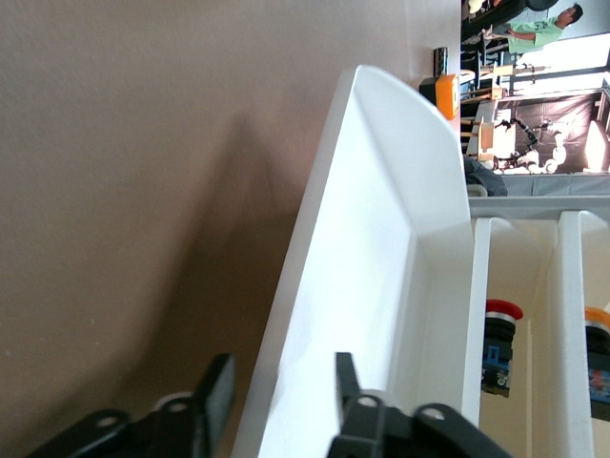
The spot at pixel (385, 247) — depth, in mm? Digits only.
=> 311
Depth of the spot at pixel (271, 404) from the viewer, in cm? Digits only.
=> 15.2
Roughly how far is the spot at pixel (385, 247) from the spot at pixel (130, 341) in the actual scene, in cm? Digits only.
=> 20.3
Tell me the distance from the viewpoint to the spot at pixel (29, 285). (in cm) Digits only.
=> 14.6
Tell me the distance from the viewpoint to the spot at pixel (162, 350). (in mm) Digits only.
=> 206
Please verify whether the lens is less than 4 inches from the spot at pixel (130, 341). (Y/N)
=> N
